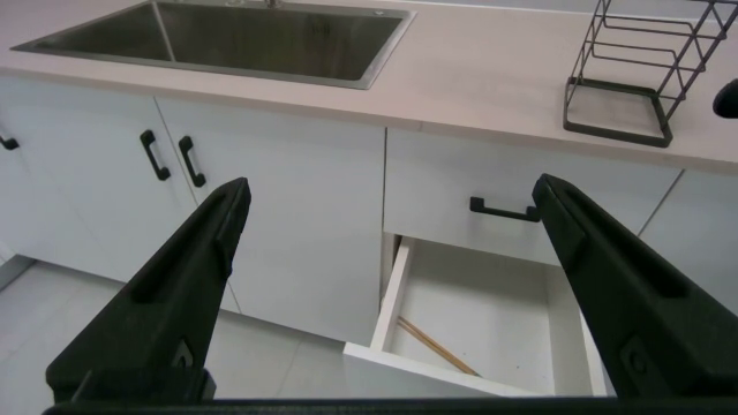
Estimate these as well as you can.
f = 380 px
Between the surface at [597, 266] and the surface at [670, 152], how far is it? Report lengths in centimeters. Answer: Looks like 46 centimeters.
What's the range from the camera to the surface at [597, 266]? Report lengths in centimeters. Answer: I'd say 10 centimeters.
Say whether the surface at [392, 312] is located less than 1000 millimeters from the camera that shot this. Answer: yes
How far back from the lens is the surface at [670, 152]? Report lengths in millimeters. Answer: Depth: 439 millimeters.
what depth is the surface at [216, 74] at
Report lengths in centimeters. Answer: That's 60 centimeters.
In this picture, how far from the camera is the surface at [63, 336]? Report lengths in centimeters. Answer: Close to 104 centimeters.
